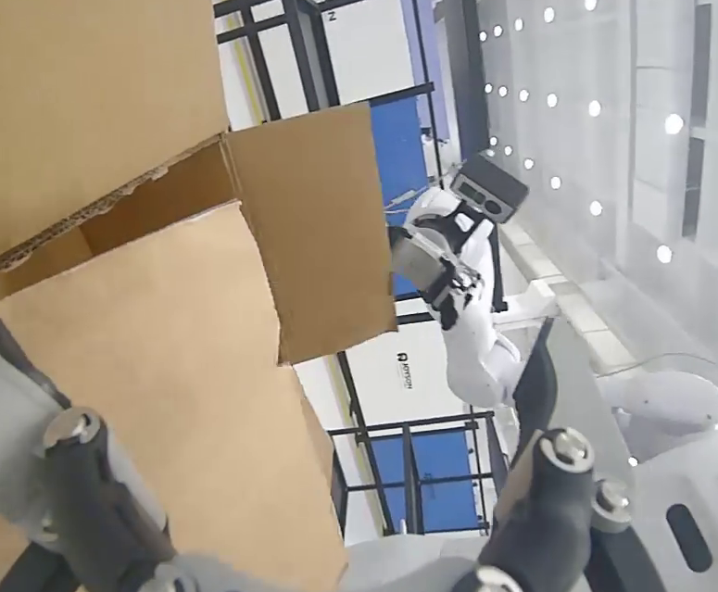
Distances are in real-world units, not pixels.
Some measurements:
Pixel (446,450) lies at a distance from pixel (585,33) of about 4.76 meters.
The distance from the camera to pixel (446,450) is 3.48 meters.
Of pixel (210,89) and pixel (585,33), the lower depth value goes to pixel (210,89).
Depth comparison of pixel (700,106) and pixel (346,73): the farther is pixel (700,106).
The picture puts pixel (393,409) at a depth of 3.77 meters.
